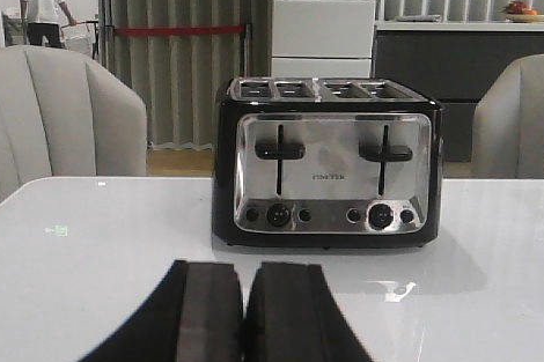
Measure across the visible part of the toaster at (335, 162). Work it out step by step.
Real size ~ 25.0 cm
Edge pixels: (214, 160), (440, 164)
Apparent size = sqrt((440 - 214)**2 + (164 - 160)**2) = 226 px
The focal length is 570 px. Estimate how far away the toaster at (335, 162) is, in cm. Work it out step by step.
Distance from the camera = focal length * real size / apparent size = 570 * 25.0 / 226 = 63.1 cm
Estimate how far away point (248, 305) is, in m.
0.111
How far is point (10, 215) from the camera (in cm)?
76.5
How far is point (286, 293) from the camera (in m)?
0.104
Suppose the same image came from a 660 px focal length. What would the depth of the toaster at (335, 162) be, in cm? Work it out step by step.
Distance from the camera = focal length * real size / apparent size = 660 * 25.0 / 226 = 73.0 cm
